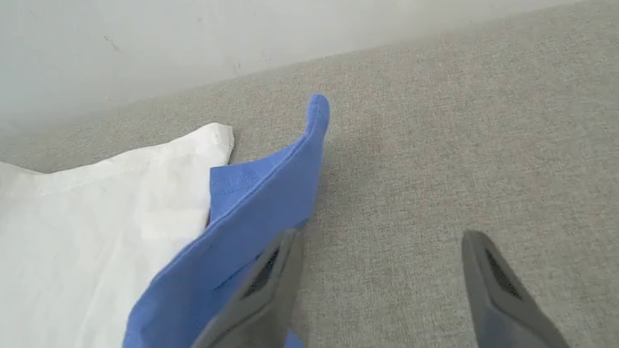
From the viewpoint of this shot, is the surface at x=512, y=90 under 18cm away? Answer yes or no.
no

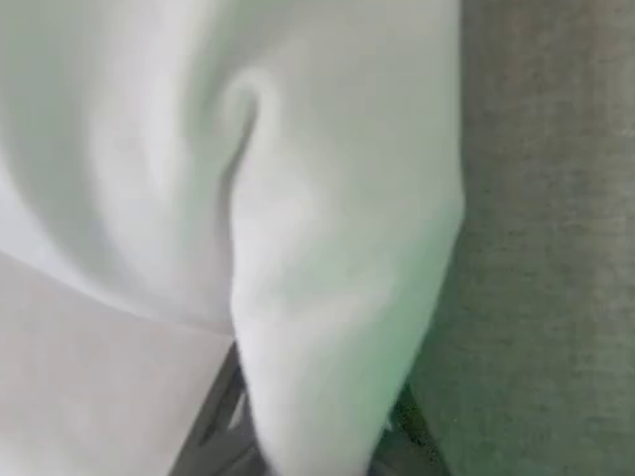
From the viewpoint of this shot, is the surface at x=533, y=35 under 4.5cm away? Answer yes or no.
no

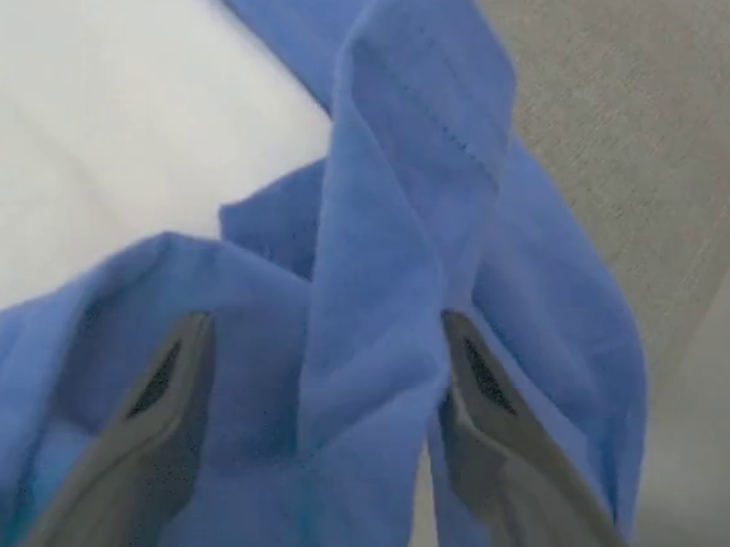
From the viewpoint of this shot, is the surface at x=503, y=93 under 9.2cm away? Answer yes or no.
no

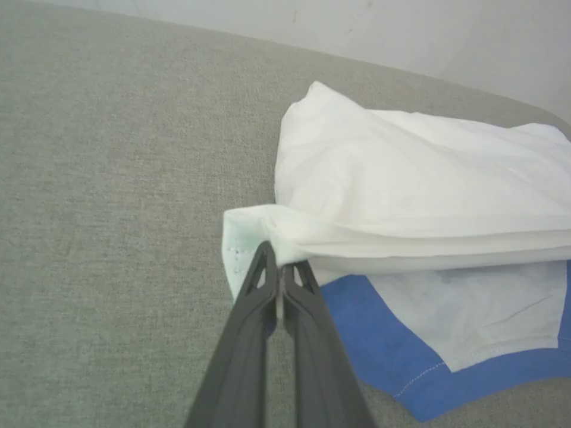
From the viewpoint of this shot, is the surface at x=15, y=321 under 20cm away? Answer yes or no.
yes

